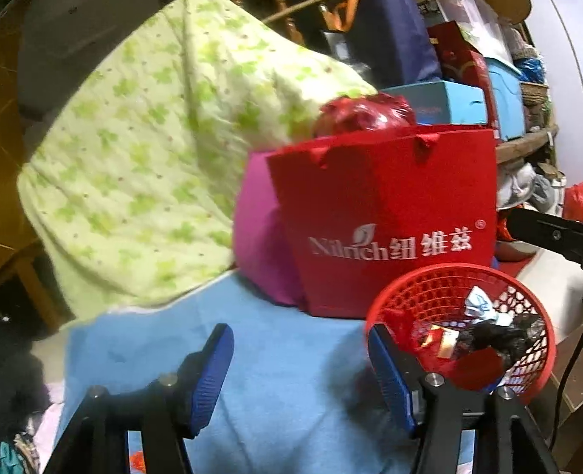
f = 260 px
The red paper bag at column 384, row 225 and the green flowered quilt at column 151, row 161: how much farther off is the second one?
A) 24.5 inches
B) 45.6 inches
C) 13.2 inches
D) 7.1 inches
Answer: A
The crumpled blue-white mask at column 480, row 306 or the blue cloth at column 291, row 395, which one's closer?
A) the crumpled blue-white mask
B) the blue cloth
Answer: A
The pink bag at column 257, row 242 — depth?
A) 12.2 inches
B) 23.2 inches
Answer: B
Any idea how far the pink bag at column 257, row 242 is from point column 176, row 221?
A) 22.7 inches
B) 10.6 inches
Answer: A
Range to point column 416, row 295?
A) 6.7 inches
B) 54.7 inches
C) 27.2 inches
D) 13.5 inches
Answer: D
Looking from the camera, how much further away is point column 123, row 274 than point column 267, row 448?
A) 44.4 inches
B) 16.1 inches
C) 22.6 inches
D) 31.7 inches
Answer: C
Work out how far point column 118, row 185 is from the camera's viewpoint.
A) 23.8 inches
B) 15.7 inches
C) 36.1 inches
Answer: C
